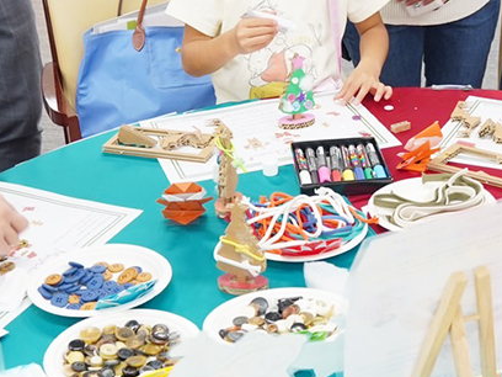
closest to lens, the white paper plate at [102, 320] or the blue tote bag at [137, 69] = white paper plate
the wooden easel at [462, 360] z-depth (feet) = 4.7
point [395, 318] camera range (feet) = 4.7
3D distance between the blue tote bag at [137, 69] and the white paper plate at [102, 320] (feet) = 3.0
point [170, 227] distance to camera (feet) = 6.2
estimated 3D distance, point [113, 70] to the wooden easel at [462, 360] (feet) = 4.1
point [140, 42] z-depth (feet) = 7.9
